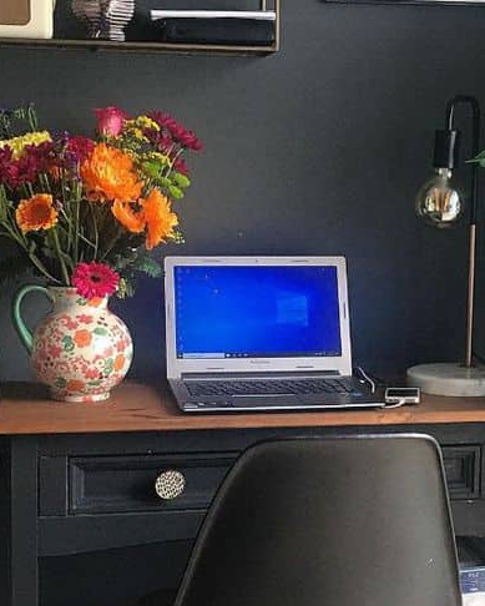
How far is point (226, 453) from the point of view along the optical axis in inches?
84.6

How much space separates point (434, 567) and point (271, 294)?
813 millimetres

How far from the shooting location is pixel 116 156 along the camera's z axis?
2140 millimetres

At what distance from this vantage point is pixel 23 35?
92.0 inches

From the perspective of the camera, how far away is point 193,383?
234cm

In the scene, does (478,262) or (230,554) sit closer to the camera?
(230,554)

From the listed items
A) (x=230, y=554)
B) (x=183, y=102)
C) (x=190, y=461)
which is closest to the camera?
(x=230, y=554)

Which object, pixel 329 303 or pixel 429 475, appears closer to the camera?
pixel 429 475

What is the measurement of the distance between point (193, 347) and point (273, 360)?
16 centimetres

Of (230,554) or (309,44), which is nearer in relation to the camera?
(230,554)

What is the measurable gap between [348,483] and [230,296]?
2.70 ft

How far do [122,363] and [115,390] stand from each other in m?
0.12

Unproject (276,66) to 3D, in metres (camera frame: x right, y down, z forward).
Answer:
(0.07, -0.49, 2.57)

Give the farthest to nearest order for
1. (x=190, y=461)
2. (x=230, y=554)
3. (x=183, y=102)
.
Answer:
(x=183, y=102) > (x=190, y=461) > (x=230, y=554)

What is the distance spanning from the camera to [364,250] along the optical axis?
8.63ft

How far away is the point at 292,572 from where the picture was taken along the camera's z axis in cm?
172

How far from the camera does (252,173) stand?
8.47ft

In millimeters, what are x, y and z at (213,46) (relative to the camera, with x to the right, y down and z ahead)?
(-55, -493, 2384)

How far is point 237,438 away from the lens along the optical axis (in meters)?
2.14

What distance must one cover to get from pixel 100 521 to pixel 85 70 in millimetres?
927

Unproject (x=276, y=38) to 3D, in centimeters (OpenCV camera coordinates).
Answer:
(7, -52, 241)

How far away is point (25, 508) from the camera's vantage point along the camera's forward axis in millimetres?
2092

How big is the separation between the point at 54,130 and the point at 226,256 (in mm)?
428
